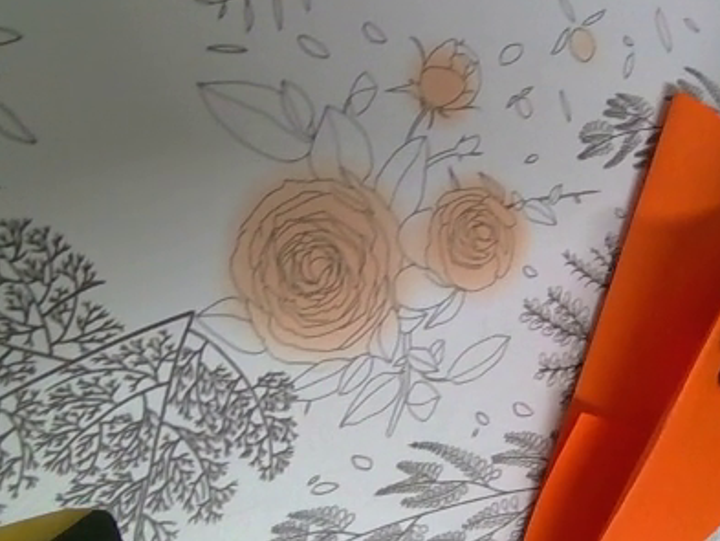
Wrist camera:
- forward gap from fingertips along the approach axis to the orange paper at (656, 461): 101 mm
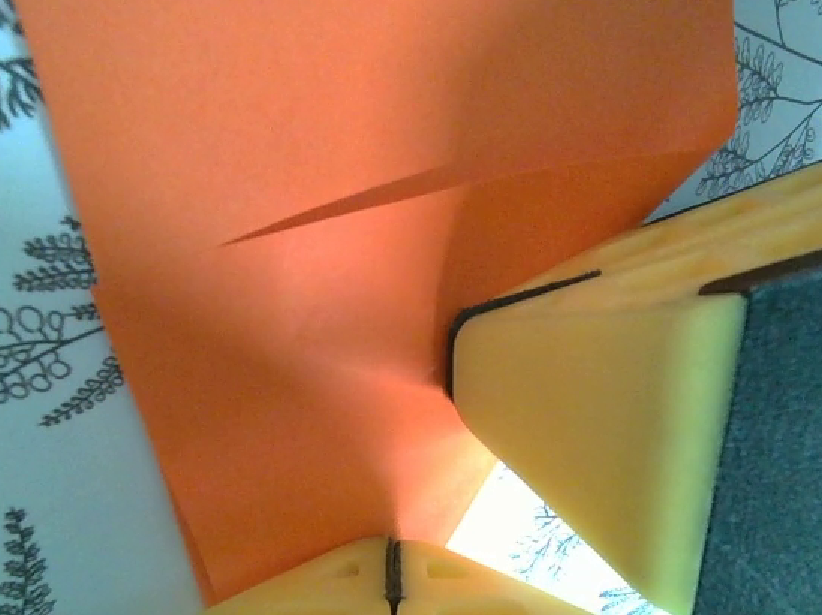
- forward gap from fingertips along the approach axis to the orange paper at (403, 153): 8 mm
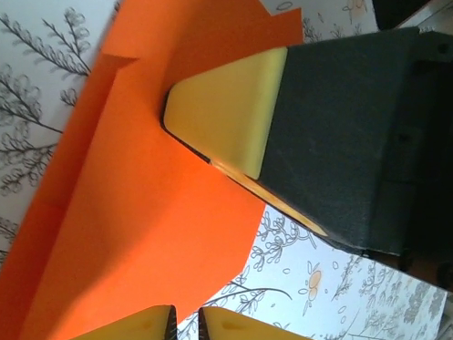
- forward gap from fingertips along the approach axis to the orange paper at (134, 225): 35 mm
